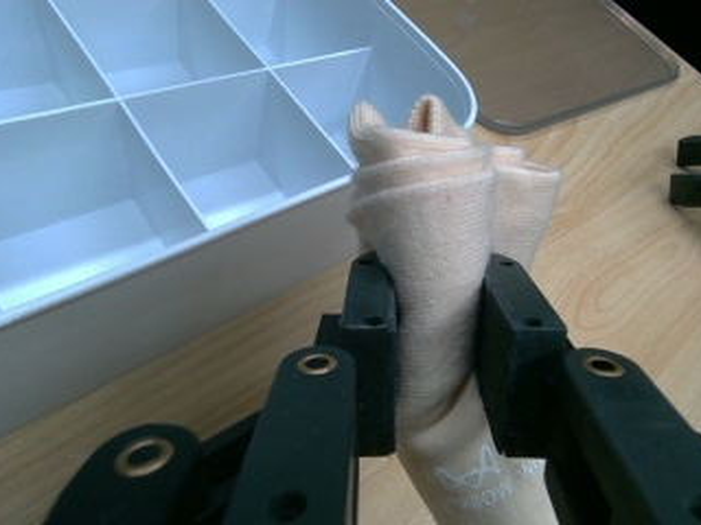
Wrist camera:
- Which has the larger depth value, the rolled beige sock at 445,252 or the flat brown lid at 533,42?
- The flat brown lid
- Which has the larger depth value, point 314,381 or point 60,36?
- Point 60,36
- Which has the larger depth value, point 274,40 or point 520,86?
- Point 520,86
- Which has the larger depth value, point 257,200 or point 79,162?
- Point 257,200
- What is the distance between the rolled beige sock at 445,252 and the flat brown lid at 533,42, measured point to point?
- 39.9 cm
- From this vantage point, how far off is point 531,90?
- 36.0 cm
